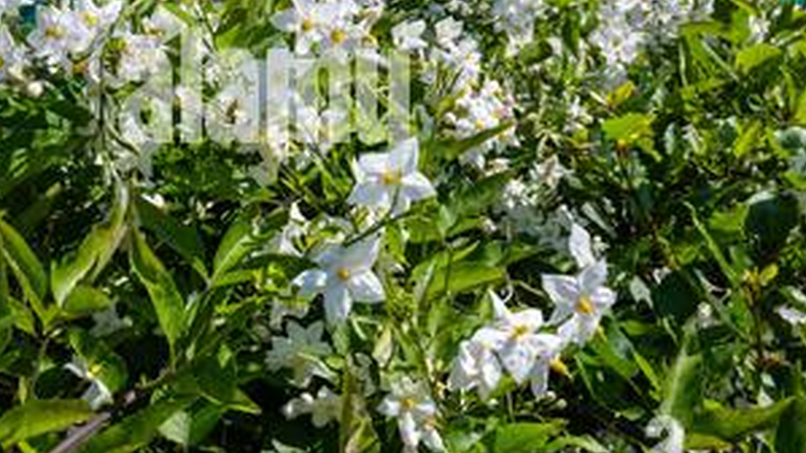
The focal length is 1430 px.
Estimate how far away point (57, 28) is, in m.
0.50
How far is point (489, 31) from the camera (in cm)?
71.1
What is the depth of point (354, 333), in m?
0.48
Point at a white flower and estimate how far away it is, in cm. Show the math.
Location: (580, 292)
Endpoints: (578, 343), (583, 230)
Apparent span = sqrt((583 - 578)^2 + (343 - 230)^2) = 113 px
Real span ≈ 3.8 cm
Distance from the camera = focal length * real span / apparent span = 1430 * 3.8 / 113 = 48.1 cm
